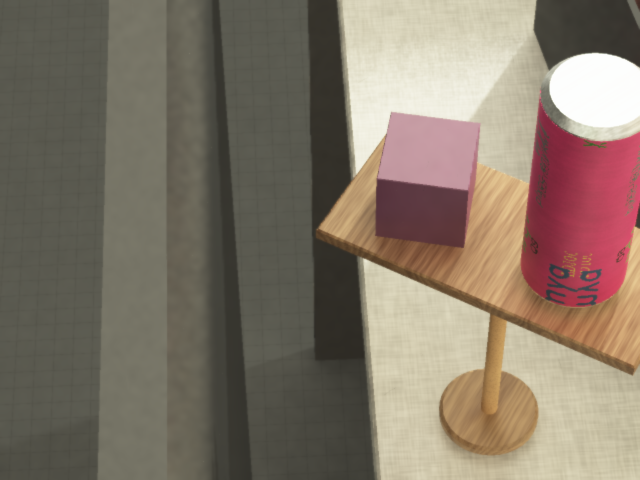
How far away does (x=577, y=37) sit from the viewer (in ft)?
3.968

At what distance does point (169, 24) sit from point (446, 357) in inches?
19.39

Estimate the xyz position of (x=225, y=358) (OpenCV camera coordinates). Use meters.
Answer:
(-0.060, 0.075, 1.237)

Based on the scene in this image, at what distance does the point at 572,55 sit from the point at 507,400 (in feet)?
0.787

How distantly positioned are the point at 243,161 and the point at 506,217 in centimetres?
147.3

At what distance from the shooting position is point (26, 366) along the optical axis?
2.272 meters

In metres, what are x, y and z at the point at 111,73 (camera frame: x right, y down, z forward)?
(-0.071, -0.056, 0.661)

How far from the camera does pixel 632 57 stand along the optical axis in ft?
3.613

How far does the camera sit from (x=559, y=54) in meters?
1.259

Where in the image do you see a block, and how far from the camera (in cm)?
[426, 179], 96.4 cm

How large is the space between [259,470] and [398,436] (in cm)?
108.1

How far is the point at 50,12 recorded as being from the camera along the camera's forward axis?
8.640 feet

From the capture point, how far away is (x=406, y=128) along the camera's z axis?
985mm

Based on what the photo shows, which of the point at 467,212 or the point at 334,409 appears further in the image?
the point at 334,409

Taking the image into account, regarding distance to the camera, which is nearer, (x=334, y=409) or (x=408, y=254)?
(x=408, y=254)

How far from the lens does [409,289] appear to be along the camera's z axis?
3.876 feet

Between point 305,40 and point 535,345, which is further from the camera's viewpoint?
point 305,40

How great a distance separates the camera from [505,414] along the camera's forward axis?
1.115 metres
